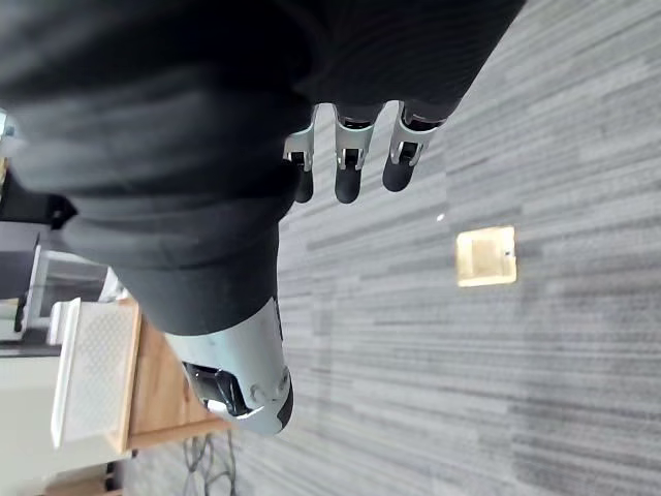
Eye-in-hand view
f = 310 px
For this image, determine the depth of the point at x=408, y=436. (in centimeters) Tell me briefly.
The point at x=408, y=436 is at a depth of 67 centimeters.
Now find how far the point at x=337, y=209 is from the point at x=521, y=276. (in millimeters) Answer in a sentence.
A straight line from the point at x=521, y=276 to the point at x=337, y=209 would be 522 millimeters long.
